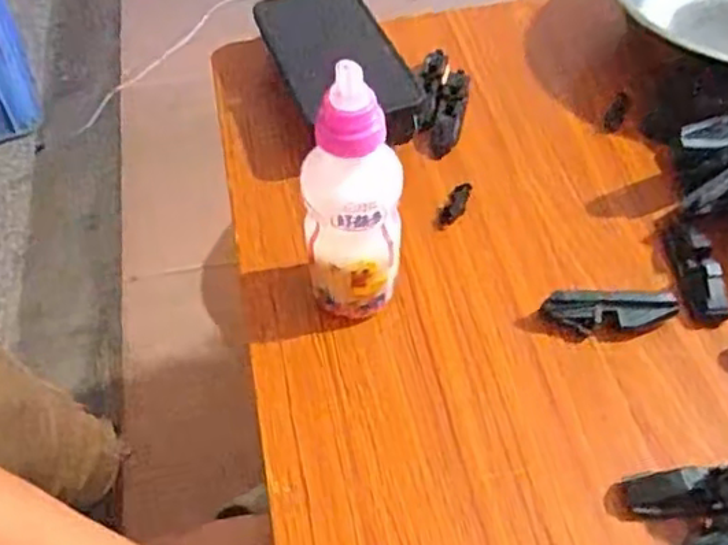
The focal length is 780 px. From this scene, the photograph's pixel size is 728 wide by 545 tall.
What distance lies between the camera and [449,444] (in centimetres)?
41.1

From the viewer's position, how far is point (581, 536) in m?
0.382

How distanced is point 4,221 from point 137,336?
0.440 meters

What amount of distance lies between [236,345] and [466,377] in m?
0.768

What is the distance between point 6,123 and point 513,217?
137.7 cm

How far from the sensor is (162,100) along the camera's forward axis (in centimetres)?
162.2

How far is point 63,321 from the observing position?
1294 millimetres

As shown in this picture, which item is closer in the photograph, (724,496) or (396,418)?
(724,496)

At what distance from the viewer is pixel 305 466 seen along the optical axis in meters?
0.400

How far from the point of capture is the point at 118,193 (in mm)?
1484

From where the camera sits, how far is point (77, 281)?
1.358 metres

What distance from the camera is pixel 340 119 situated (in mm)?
355

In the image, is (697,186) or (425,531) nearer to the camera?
(425,531)

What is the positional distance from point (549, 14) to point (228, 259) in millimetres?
766

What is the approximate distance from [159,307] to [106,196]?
337 millimetres

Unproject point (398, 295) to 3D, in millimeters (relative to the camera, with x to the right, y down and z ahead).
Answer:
(20, 13, 461)

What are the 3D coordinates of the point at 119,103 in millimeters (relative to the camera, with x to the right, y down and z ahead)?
(-513, -356, 1621)

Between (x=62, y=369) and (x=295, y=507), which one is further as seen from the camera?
(x=62, y=369)

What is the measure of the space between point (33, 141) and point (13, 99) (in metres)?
0.093

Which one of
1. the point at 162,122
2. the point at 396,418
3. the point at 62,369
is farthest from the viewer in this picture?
the point at 162,122

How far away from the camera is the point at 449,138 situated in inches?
21.66

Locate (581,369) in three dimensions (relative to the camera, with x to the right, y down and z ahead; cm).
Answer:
(12.1, 5.4, 44.1)

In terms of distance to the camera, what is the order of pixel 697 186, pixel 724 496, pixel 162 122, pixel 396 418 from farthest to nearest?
pixel 162 122, pixel 697 186, pixel 396 418, pixel 724 496
